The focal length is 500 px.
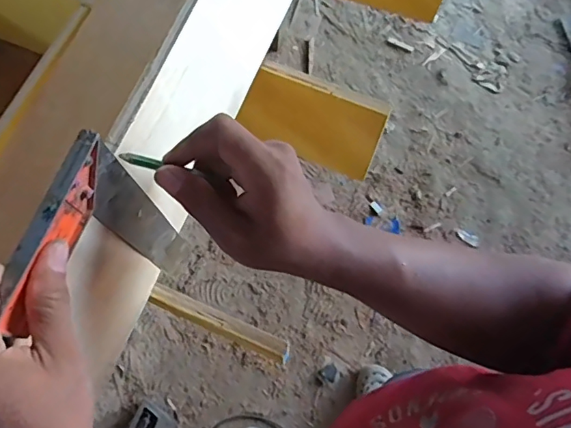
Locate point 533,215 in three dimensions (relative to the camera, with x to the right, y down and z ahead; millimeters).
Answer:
(782, 3, 1637)

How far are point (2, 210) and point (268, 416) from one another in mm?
1146

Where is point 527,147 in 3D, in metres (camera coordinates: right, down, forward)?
(0.807, -0.225, 1.728)

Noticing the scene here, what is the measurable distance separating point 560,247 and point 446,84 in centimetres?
66.0

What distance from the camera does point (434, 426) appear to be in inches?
14.25

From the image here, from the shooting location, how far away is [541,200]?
1.666 m

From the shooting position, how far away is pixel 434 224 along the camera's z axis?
1.669 m

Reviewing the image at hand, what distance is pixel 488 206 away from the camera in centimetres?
167.0

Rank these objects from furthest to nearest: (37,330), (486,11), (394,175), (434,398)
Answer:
1. (486,11)
2. (394,175)
3. (434,398)
4. (37,330)

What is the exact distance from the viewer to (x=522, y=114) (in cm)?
176.6

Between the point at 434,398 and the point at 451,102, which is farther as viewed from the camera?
the point at 451,102

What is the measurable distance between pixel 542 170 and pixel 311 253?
5.221ft

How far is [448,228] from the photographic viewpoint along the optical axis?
1.665 metres

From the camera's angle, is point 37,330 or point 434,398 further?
point 434,398

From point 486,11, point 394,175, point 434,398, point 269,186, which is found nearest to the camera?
point 269,186

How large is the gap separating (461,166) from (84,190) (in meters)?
1.601

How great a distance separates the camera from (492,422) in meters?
0.321

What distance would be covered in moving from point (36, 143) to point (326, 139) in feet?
1.183

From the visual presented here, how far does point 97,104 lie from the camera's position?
0.593m

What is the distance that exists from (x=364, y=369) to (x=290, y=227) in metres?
1.280

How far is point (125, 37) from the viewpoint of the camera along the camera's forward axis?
60.9 centimetres

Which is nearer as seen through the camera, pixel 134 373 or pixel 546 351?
pixel 546 351

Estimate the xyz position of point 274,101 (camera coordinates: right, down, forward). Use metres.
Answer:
(-0.014, -0.144, 0.632)
